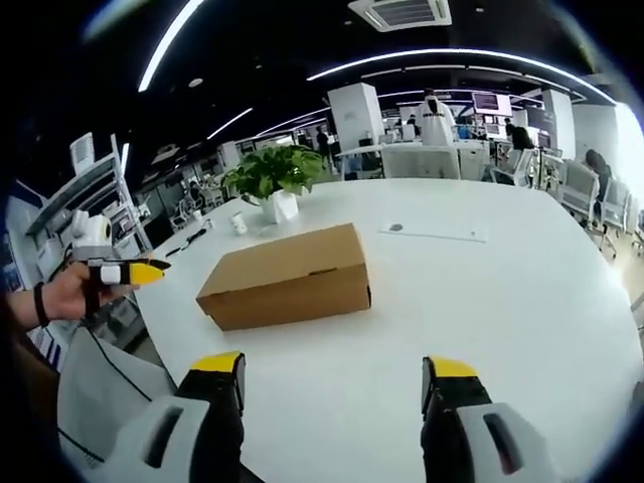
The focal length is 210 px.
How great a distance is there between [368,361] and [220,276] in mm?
294

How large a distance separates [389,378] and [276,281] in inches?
8.11

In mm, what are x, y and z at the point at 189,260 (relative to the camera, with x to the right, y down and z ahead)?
(-587, 4, 734)

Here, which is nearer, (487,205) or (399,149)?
(487,205)

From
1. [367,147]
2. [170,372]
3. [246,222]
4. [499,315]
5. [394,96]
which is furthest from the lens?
[394,96]

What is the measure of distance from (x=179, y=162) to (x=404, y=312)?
23.348ft

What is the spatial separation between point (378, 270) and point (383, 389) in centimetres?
24.7

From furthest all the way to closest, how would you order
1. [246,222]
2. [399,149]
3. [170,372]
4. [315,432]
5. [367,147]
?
[367,147] > [399,149] > [246,222] > [170,372] > [315,432]

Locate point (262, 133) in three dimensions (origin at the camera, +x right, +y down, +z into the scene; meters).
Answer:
(-2.219, -3.996, 5.618)

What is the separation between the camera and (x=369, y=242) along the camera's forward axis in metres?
0.525

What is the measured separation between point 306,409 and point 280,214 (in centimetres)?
69.4

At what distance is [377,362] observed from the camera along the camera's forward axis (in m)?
0.250

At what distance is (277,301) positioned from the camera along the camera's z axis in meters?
0.320

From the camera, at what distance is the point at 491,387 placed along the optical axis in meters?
0.164

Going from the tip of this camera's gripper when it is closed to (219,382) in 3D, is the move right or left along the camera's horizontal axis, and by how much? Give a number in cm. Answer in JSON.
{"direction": "left", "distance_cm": 6.1}

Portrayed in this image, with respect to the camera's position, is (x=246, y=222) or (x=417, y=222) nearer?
(x=417, y=222)

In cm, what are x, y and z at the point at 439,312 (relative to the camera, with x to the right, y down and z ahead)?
(16.6, 8.3, 29.1)

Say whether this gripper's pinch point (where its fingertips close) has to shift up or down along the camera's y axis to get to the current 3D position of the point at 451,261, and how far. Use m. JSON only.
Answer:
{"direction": "up", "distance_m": 0.051}

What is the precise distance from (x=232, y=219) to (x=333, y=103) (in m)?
5.418

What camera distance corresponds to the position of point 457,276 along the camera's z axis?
34.5 centimetres

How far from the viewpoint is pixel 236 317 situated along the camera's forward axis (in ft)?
1.111

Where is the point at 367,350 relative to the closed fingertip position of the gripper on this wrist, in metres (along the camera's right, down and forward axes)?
(0.038, 0.071, 0.143)

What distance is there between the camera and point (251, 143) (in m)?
5.793

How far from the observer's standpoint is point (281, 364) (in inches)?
10.88

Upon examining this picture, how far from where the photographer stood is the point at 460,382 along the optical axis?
0.230 ft

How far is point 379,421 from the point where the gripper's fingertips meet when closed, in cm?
14.2

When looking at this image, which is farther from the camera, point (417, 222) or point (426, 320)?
point (417, 222)
